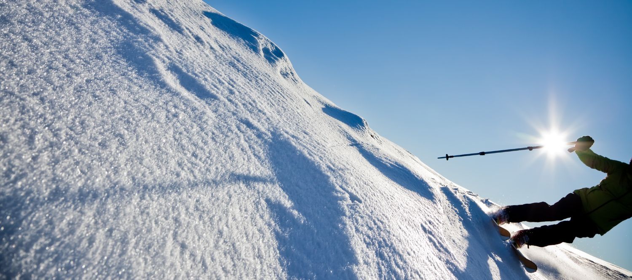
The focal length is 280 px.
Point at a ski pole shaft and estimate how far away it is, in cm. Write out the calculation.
Pixel: (500, 150)
Edge pixels: (437, 158), (576, 143)
Span in pixels = √((576 - 437)² + (158 - 143)²) = 140 px
Real span ≈ 118.0 cm
Depth = focal length · real span / span in pixels = 280 · 118.0 / 140 = 236.0 cm
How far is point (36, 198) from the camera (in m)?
0.689
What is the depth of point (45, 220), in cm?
67.2
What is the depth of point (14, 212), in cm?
66.0
